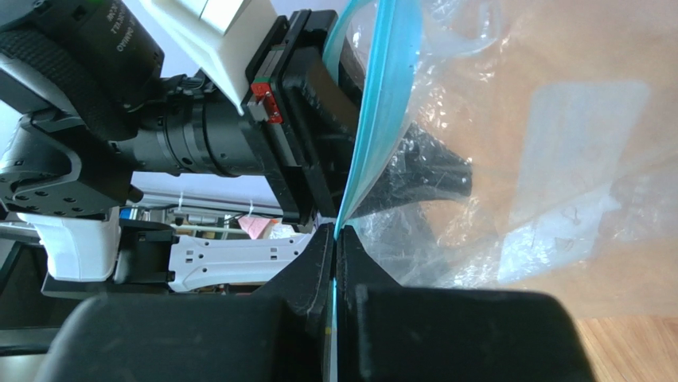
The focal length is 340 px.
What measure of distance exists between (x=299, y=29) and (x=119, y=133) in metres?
0.107

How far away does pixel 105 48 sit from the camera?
0.490 ft

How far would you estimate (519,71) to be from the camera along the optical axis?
15.20 inches

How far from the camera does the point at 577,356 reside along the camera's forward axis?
3.0cm

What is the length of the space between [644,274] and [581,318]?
66 millimetres

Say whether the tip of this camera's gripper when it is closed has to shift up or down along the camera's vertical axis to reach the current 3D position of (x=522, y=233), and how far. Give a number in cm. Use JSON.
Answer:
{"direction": "down", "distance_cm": 2.7}

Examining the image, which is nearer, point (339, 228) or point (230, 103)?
point (339, 228)

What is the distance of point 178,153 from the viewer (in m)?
0.188

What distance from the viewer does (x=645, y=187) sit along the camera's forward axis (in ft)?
0.902

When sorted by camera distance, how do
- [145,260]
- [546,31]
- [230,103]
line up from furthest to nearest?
[145,260] > [546,31] > [230,103]

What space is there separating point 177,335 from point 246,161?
0.510ft

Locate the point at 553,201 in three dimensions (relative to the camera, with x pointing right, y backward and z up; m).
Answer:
(0.209, -0.326, -0.012)

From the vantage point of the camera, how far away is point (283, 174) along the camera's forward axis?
17.1cm

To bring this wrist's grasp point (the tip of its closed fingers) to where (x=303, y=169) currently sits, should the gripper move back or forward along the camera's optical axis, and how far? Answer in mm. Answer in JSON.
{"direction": "forward", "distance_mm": 21}

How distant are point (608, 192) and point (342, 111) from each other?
0.272 metres

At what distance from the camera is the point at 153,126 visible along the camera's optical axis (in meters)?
0.183

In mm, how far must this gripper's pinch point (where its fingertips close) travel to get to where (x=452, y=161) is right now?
85

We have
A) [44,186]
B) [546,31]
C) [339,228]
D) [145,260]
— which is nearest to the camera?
[339,228]

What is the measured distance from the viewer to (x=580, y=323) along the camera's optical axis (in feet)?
1.006

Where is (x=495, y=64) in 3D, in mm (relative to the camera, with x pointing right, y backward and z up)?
(187, -398, 146)

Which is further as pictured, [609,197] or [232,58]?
[609,197]

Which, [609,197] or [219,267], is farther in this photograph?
[219,267]

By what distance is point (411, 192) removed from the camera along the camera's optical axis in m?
0.191

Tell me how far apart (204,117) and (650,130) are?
1.120 feet

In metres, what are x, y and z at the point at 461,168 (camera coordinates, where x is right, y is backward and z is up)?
(0.072, -0.194, 0.012)

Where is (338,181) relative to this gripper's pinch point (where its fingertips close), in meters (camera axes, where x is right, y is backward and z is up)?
(0.003, -0.032, 0.022)

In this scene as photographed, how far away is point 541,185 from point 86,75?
1.208 ft
